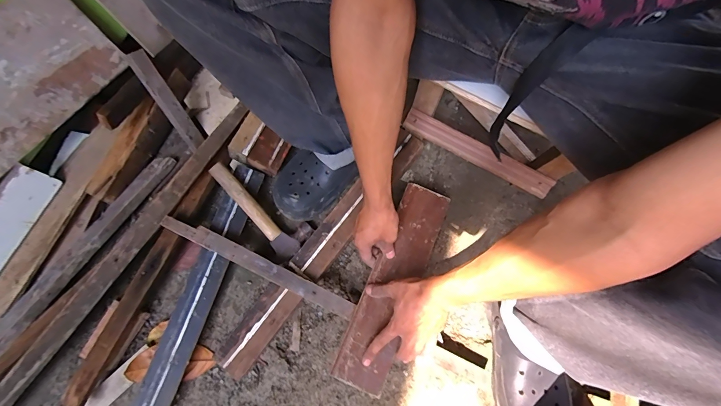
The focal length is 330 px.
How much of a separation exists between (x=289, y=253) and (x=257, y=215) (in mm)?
91

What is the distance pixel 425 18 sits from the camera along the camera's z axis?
352mm

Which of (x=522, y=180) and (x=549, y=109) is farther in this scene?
(x=522, y=180)

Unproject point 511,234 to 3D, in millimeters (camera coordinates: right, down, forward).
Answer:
(153, 32, 333)

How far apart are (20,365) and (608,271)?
0.775 m

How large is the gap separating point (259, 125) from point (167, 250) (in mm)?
280

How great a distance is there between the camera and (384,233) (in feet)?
1.658

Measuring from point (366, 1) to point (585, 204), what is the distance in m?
0.247

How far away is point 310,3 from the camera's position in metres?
0.315

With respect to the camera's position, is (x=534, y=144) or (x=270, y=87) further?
(x=534, y=144)

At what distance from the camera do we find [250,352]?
0.542m

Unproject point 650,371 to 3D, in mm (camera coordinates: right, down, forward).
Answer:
(283, 165, 321)

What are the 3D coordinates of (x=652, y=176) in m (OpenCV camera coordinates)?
(0.188, -0.017, 0.212)

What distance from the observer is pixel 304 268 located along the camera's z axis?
588 millimetres

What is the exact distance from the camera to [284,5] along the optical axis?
301 mm

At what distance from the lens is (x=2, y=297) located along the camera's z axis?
544mm

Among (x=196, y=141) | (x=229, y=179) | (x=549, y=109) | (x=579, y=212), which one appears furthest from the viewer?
(x=196, y=141)

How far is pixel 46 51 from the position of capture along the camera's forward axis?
1.858ft

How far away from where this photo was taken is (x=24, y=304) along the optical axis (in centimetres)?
52.9

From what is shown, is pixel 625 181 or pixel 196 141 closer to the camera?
pixel 625 181

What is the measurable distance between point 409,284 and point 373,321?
108 mm

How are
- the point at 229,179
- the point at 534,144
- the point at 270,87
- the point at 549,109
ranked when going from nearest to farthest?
the point at 549,109
the point at 270,87
the point at 229,179
the point at 534,144

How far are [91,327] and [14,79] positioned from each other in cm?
43.2
